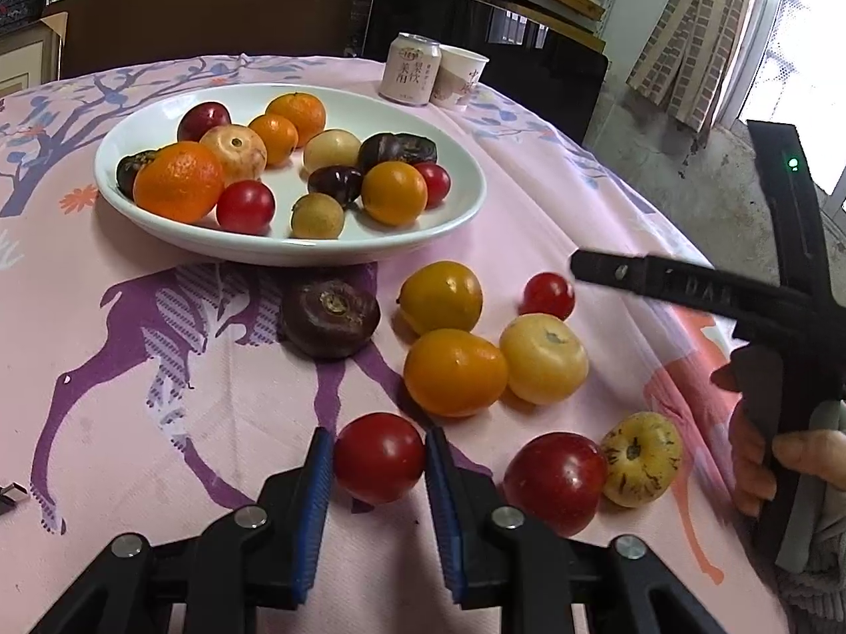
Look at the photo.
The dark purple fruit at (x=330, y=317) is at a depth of 16.4 centimeters.
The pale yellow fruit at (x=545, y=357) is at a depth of 15.8 centimeters.
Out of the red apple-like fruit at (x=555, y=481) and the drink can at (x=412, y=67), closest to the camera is the red apple-like fruit.
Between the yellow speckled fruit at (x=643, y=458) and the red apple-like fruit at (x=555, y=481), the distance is 4.8 centimeters.
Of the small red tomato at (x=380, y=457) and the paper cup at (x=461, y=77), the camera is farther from the paper cup.
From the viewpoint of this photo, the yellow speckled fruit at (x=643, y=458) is 13.1 centimeters away.
